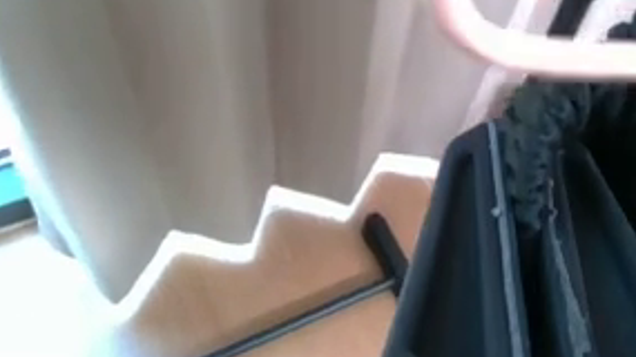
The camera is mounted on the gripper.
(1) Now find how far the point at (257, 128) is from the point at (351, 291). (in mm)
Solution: Approximately 341 mm.
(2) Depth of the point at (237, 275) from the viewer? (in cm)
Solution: Approximately 124 cm.
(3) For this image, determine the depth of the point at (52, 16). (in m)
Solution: Approximately 0.74 m.
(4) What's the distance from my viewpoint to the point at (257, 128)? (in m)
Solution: Approximately 1.05 m.
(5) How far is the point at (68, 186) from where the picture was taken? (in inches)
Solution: Approximately 35 in.
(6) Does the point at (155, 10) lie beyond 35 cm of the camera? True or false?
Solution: True.
